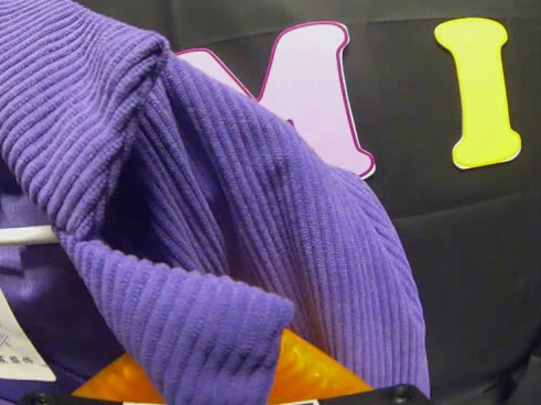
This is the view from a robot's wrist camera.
The z-distance from the camera to the surface at (491,2) is 43.8 cm.
The z-distance from the camera to the surface at (482,253) is 54.1 cm.
The z-distance from the camera to the surface at (342,74) is 49.1 cm.
The z-distance from the camera to the surface at (44,117) is 6.0 cm.
The z-distance from the camera to the surface at (84,95) is 6.3 cm.
The z-distance from the camera to the surface at (11,86) is 5.8 cm.
The surface at (331,3) appears at a camera distance of 47.2 cm.
distance from the surface at (84,95) to the surface at (11,86) is roughly 1.9 cm
